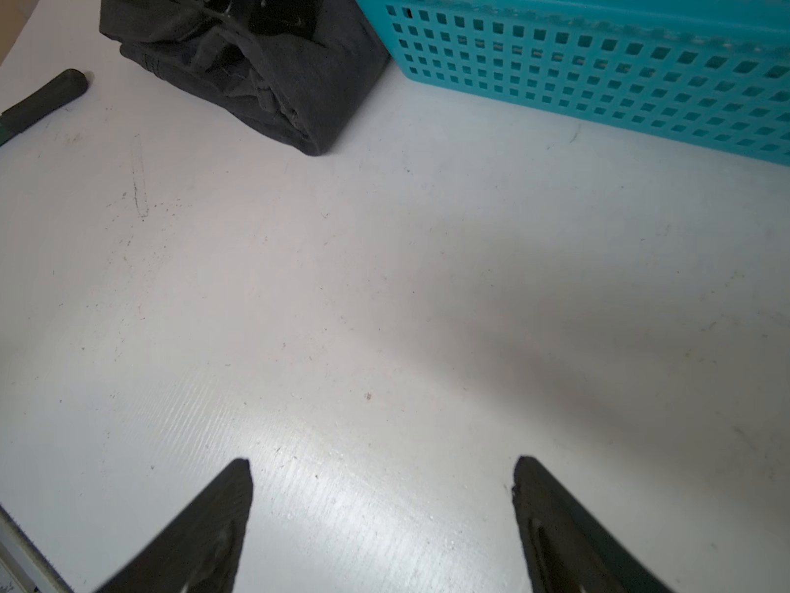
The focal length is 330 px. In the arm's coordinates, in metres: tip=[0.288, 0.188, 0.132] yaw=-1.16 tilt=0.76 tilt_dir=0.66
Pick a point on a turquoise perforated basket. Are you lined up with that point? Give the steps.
Turquoise perforated basket: at (724, 75)
Where the gripper would land if lowered straight down: (417, 426)
Offset right in the picture ~ 0.150 m
Offset up in the picture ~ 0.149 m
Picture right, in the arm's axes = (cos(yaw), sin(yaw)) = (cos(-1.16), sin(-1.16)) = (0.399, -0.917)
Picture up, in the arm's axes = (-sin(yaw), cos(yaw)) = (0.917, 0.399)
Move = offset right * picture right + offset up * picture up = 0.150 * (0.399, -0.917) + 0.149 * (0.917, 0.399) = (0.196, -0.078) m
Target = tip + move = (0.288, 0.188) + (0.196, -0.078) = (0.484, 0.110) m
Length of the move = sqrt(0.196**2 + (-0.078)**2) = 0.211 m
Lined up (within 0.02 m)? 0.211 >= 0.02, so no
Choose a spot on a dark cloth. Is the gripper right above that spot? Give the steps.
Dark cloth: at (293, 85)
Where the gripper would land if lowered straight down: (417, 426)
Offset right in the picture ~ -0.074 m
Offset up in the picture ~ 0.210 m
Picture right, in the arm's axes = (cos(yaw), sin(yaw)) = (cos(-1.16), sin(-1.16)) = (0.399, -0.917)
Picture up, in the arm's axes = (-sin(yaw), cos(yaw)) = (0.917, 0.399)
Move = offset right * picture right + offset up * picture up = -0.074 * (0.399, -0.917) + 0.210 * (0.917, 0.399) = (0.163, 0.152) m
Target = tip + move = (0.288, 0.188) + (0.163, 0.152) = (0.451, 0.340) m
Length of the move = sqrt(0.163**2 + 0.152**2) = 0.223 m
Lined up (within 0.02 m)? 0.223 >= 0.02, so no
